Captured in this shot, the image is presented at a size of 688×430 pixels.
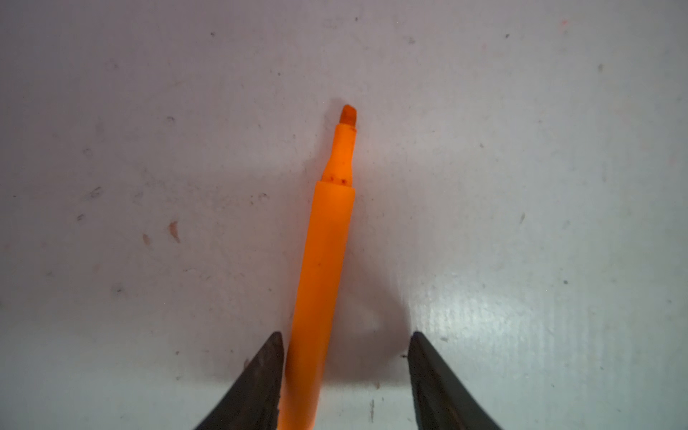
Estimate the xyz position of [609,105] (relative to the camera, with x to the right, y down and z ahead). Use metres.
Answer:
(0.097, -0.036, 0.088)

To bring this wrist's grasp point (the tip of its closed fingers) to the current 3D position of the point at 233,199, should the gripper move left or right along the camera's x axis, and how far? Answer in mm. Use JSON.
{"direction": "left", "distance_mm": 45}

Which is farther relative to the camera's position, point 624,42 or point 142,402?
point 142,402

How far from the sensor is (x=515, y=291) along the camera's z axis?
97mm

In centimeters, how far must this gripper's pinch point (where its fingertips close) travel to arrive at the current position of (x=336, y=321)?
1.1

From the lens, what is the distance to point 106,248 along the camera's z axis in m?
0.100

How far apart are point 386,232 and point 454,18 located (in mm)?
77

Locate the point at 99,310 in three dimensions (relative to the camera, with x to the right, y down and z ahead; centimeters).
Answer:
(-10.6, 4.0, 10.3)

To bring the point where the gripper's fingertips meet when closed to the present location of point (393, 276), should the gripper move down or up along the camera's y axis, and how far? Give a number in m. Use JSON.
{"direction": "up", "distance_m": 0.026}

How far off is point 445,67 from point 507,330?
0.329 feet

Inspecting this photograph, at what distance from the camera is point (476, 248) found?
95 millimetres

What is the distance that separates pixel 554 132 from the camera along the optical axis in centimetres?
8.9

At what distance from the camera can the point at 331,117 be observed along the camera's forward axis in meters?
0.092

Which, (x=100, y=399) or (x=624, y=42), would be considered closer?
(x=624, y=42)

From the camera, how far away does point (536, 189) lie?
9.2 centimetres

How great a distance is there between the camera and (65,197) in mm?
98

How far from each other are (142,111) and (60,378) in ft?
0.380

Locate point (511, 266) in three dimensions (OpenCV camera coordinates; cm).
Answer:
(6.5, 2.1, 9.5)

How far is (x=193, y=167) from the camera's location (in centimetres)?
9.5

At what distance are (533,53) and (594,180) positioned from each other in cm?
5.0

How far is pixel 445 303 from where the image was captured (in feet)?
0.324

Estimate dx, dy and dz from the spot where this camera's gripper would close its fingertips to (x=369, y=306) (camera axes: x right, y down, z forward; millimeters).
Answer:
(10, -14, 6)

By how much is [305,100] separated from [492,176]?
0.076 metres

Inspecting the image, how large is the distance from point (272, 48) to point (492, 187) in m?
0.097
